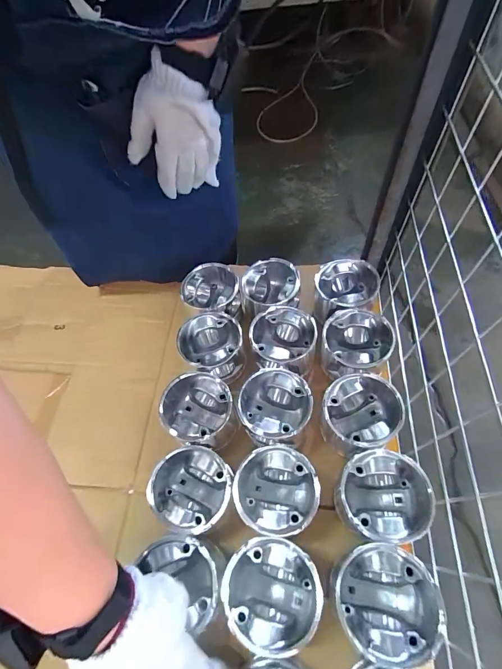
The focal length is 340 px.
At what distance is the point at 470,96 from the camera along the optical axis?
32.4cm

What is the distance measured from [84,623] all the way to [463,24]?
1.918 ft

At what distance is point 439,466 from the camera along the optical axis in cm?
35.2

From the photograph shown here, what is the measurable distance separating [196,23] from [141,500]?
0.52 metres

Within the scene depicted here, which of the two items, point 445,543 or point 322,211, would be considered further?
point 322,211

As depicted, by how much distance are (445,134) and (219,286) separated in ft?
1.22

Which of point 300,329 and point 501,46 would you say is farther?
point 300,329

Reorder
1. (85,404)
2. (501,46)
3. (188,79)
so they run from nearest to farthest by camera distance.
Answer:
1. (501,46)
2. (188,79)
3. (85,404)

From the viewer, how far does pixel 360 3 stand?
1642 mm

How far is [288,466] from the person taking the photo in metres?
0.40

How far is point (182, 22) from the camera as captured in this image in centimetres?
24.6

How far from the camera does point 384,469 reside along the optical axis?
37.8cm

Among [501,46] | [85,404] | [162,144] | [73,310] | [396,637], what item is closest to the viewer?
[501,46]

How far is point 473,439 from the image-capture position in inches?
11.85

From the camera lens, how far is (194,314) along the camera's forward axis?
0.62 metres

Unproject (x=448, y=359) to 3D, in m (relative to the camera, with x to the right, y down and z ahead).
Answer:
(0.204, 0.026, 0.349)

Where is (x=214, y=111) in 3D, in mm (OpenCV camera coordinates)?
(-47, -287, 437)

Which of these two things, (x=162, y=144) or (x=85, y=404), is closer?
(x=162, y=144)

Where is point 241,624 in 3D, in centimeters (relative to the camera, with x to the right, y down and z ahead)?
(-0.9, 27.6, 32.2)

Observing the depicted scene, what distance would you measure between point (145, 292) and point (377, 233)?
0.41 metres

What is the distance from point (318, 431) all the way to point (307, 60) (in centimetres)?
182.6

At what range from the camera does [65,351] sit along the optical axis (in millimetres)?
582

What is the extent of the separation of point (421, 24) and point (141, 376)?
1954 millimetres
